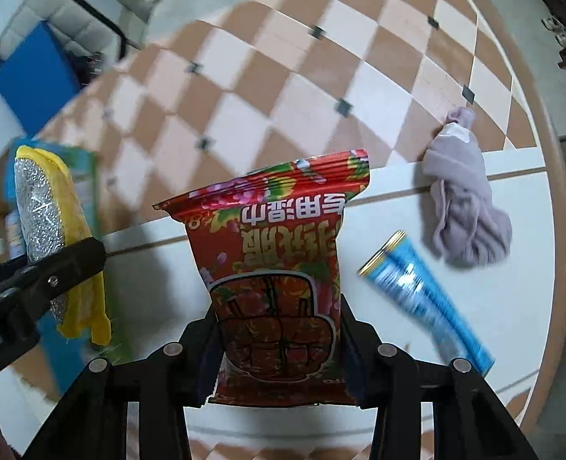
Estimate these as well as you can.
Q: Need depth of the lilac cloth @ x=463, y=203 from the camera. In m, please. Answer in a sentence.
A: The range from the camera to the lilac cloth @ x=463, y=203 is 0.156 m.
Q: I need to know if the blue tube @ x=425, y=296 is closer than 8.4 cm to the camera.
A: no
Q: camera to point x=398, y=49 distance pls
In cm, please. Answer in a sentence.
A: Point x=398, y=49 lies at roughly 16.5 cm from the camera.
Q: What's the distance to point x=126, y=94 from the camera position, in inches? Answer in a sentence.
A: Relative to the camera, point x=126, y=94 sits at a depth of 8.5 in.
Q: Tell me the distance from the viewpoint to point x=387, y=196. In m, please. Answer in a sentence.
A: The depth of point x=387, y=196 is 0.179 m.
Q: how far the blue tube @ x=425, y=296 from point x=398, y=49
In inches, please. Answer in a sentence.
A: The blue tube @ x=425, y=296 and point x=398, y=49 are 8.0 in apart.
